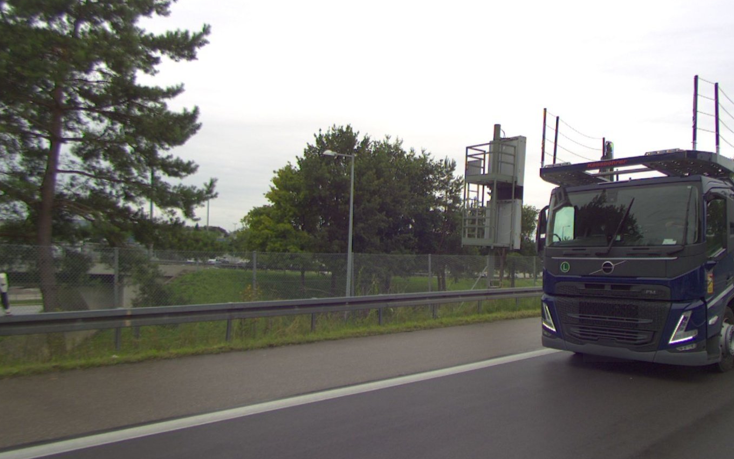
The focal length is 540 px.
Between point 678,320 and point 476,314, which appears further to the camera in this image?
point 476,314

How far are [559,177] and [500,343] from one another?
3.21m

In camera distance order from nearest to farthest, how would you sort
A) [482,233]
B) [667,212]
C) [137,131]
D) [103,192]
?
[667,212], [137,131], [103,192], [482,233]

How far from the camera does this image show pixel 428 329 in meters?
12.1

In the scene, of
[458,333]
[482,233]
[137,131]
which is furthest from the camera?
[482,233]

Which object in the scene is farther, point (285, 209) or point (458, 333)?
point (285, 209)

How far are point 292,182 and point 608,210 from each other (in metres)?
31.5

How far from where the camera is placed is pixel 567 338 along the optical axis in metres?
8.06

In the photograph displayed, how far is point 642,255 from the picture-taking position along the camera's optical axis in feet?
23.7

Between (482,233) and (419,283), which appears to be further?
(419,283)

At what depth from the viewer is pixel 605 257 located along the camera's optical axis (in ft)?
25.0

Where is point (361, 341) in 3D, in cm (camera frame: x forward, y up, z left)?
(1027, -209, 11)

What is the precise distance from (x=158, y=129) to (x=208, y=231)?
2748mm

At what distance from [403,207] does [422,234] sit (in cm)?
384

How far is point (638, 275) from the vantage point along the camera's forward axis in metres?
7.26

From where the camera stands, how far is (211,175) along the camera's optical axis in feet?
45.9

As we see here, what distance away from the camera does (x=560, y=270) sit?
8.27 metres

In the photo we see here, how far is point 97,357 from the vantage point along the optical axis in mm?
8215

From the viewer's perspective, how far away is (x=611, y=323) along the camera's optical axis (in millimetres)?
7543

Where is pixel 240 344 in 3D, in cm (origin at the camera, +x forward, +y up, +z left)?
(959, -199, 224)

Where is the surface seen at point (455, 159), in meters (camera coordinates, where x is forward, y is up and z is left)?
(47.75, 6.01, -7.91)

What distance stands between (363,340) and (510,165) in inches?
389

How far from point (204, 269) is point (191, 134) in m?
22.8
